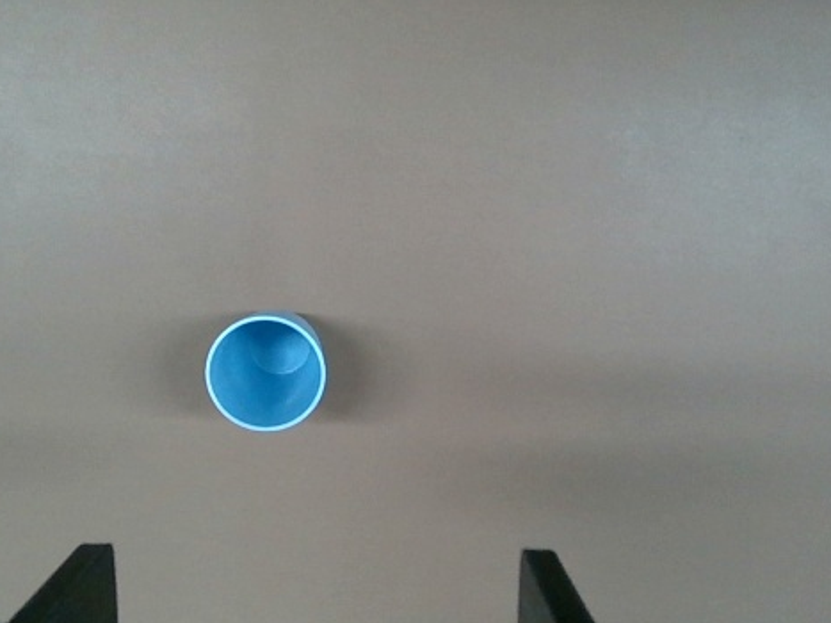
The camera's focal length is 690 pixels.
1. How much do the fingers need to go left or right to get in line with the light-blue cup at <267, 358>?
Probably 2.6 inches left.
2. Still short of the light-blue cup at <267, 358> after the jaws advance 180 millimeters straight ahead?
Yep
